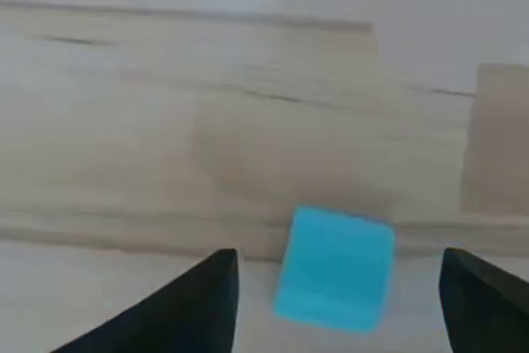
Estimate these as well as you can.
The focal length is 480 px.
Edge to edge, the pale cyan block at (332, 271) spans 0.032 meters.
